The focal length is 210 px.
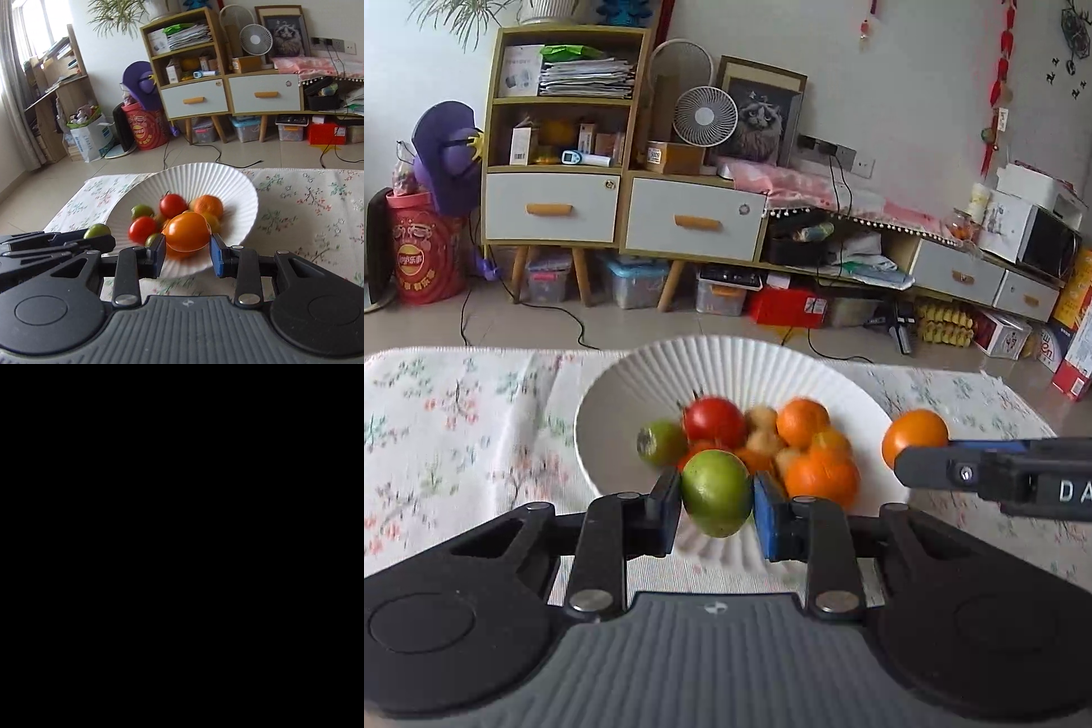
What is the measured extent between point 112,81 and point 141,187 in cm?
147.2

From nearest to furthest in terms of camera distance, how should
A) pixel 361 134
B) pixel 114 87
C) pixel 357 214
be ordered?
pixel 357 214
pixel 361 134
pixel 114 87

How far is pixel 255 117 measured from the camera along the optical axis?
1123 millimetres

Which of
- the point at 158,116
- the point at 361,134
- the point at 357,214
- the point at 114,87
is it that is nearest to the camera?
the point at 357,214

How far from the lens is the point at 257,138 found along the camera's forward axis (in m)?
1.152

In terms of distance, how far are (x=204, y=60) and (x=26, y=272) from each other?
4.145ft

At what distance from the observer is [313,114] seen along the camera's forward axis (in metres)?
0.931

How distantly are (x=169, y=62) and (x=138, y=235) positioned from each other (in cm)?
111.9

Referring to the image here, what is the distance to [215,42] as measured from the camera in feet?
2.839

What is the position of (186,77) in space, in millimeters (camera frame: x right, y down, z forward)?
(23, -597, 1085)

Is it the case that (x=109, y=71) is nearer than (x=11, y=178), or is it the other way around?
(x=109, y=71)

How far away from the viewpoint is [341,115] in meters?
0.810

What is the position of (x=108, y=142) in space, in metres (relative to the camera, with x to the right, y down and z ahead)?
(-0.613, -0.331, 1.633)

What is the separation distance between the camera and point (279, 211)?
27.2 centimetres

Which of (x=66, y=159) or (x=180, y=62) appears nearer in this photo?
(x=180, y=62)

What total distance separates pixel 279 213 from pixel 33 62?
2.664 meters

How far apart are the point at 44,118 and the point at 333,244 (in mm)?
2414

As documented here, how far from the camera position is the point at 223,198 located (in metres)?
0.287

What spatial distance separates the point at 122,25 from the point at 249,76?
2.945ft

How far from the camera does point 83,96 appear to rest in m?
1.629

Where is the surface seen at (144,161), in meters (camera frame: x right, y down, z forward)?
(-0.244, -0.135, 1.326)

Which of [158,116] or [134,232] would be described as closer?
[134,232]

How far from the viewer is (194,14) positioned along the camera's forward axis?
0.807m
